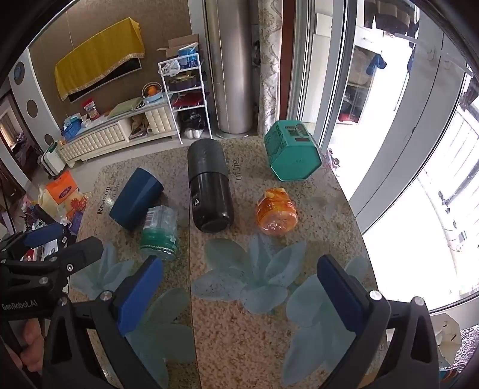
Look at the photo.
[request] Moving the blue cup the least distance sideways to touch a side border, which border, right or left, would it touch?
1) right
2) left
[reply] 2
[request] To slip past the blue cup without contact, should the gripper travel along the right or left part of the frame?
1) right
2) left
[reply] 1
